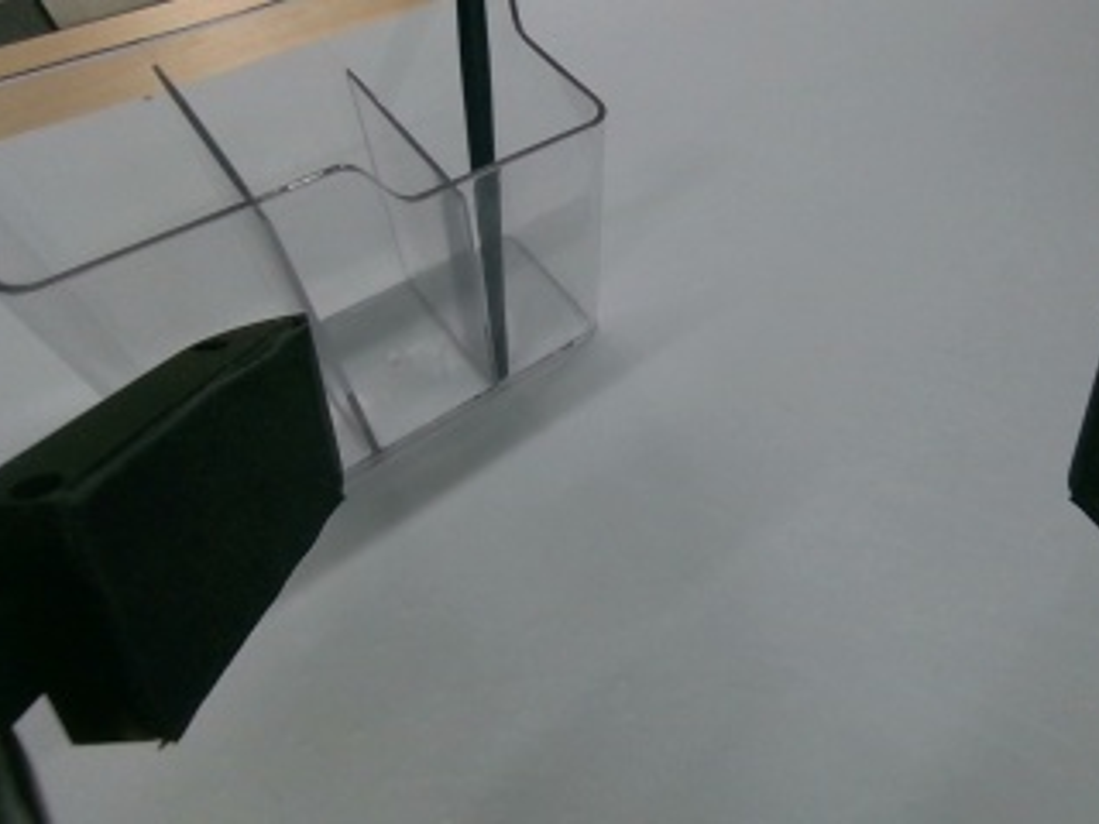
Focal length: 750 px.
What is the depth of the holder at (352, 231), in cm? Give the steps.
Actual size ≈ 12.1 cm
Edge pixels: (26, 320), (597, 157)
Size in pixels = √((597 - 26)² + (320 - 157)²) = 594 px
Distance from the camera = focal length · actual size / size in pixels = 750 · 12.1 / 594 = 15.3 cm
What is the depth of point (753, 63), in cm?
34.9
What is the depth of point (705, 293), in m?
0.270
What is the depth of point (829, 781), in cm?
18.6
